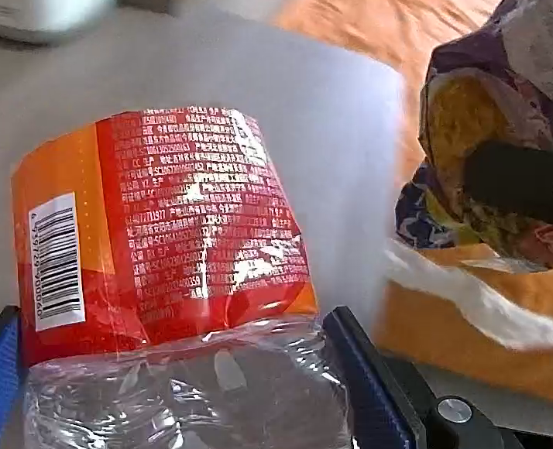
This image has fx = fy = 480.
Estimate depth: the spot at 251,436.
8.9 cm
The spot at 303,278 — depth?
11.0 cm
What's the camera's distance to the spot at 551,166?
10.4 cm
